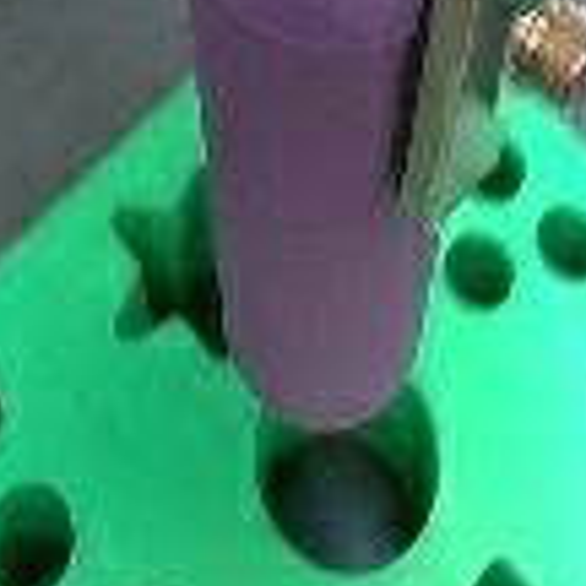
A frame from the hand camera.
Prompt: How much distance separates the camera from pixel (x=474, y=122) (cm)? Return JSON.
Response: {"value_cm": 12.1}

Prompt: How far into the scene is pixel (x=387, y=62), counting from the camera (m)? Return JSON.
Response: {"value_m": 0.116}

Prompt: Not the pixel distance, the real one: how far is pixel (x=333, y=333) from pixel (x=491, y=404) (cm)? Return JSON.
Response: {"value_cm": 10.1}

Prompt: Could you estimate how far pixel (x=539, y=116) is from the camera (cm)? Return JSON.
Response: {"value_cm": 29.2}

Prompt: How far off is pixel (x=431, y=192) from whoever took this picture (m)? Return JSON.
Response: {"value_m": 0.127}

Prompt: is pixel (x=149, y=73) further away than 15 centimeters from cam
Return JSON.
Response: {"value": true}

